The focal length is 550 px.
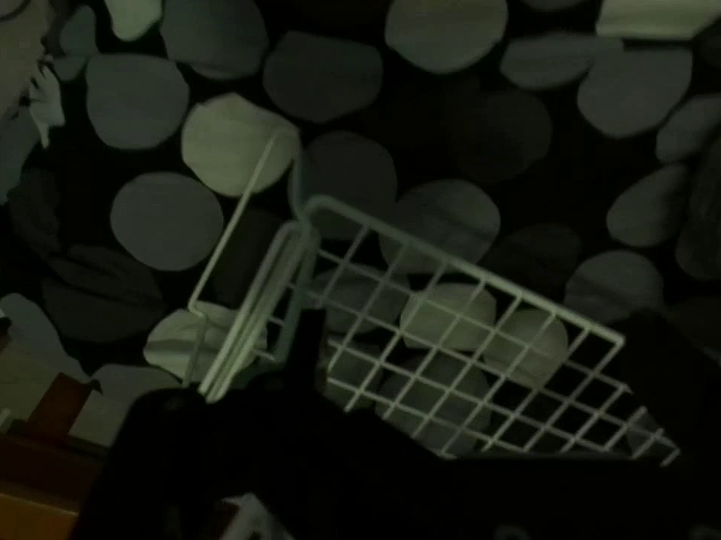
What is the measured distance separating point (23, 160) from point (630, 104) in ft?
1.963

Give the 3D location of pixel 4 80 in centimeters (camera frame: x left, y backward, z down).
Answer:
(80.5, -126.3, -42.9)

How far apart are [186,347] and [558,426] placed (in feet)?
1.339

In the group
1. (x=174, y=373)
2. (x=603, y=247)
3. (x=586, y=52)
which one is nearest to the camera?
(x=586, y=52)

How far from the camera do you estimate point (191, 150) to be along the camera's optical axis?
1.522 feet

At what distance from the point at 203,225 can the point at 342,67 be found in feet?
0.608

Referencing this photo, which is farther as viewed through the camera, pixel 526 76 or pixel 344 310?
pixel 344 310

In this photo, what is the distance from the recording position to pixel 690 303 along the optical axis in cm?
52.0

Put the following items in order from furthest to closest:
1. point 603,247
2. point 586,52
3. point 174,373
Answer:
1. point 174,373
2. point 603,247
3. point 586,52

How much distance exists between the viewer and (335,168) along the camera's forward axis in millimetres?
451

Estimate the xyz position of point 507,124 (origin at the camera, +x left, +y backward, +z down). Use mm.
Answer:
(-116, -432, -115)

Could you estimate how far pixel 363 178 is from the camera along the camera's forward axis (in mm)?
455

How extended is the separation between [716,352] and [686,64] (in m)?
0.297

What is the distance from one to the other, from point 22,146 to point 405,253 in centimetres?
44.6

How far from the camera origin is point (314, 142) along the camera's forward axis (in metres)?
0.441

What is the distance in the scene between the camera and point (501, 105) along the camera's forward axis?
16.73 inches

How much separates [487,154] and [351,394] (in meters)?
0.285

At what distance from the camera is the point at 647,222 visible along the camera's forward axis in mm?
477

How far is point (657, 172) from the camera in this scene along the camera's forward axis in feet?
1.487

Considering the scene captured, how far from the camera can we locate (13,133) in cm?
63.4

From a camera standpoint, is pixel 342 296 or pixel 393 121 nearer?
pixel 393 121

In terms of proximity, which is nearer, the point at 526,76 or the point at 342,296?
the point at 526,76

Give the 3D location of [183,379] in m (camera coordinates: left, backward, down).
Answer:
(0.179, -0.562, 0.112)
